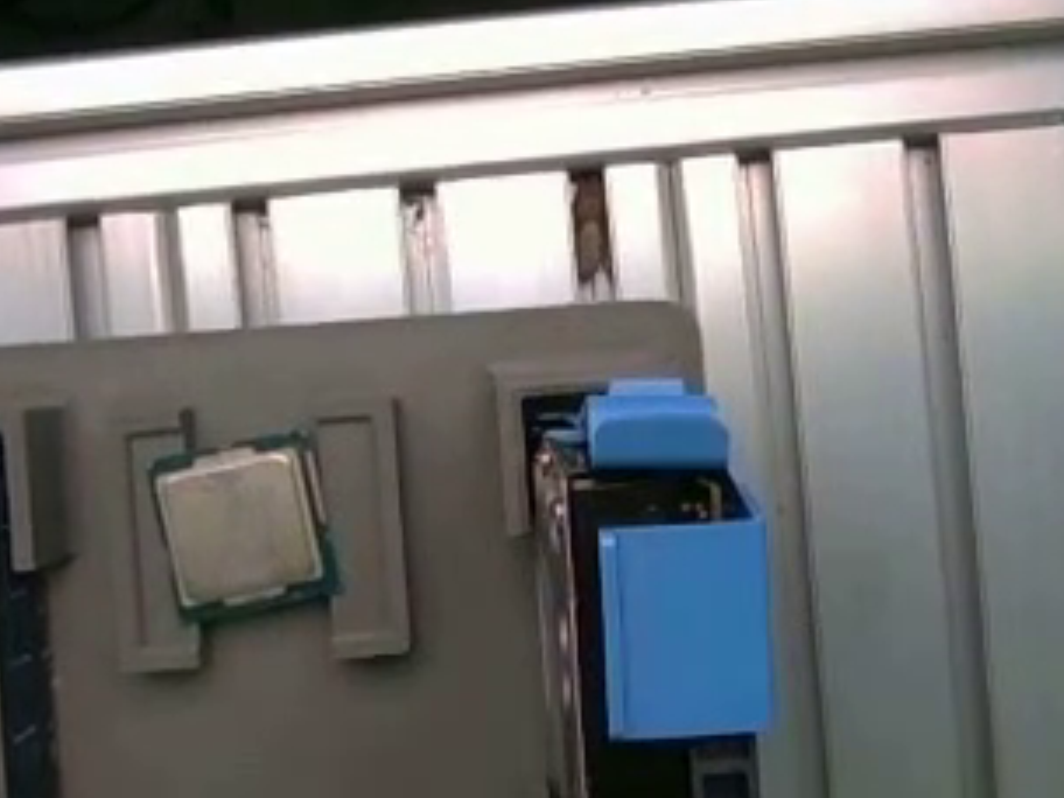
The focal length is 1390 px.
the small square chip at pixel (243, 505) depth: 307 millimetres
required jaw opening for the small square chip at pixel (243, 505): 35 millimetres
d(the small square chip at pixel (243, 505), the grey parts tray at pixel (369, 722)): 59 millimetres
